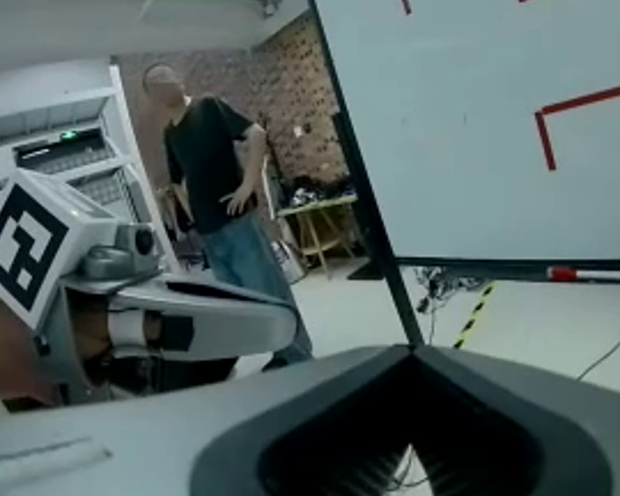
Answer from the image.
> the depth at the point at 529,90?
34.0 cm.
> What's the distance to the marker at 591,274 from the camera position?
34.8 cm.
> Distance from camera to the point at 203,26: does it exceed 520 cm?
No.
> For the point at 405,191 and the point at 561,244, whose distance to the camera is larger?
The point at 405,191.
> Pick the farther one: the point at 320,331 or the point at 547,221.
The point at 320,331.
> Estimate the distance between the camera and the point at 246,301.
22.6 cm.
